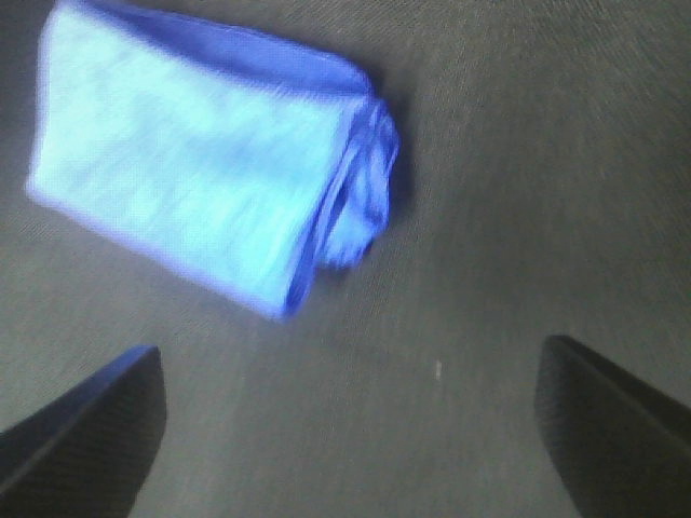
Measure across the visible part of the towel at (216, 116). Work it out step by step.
Physical size: about 13.2 cm
Edge pixels: (171, 269), (243, 29)
Apparent size = sqrt((243 - 171)^2 + (269 - 29)^2) = 251 px
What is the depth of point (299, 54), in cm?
25.5
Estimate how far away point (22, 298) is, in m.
0.33
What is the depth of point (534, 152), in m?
0.24
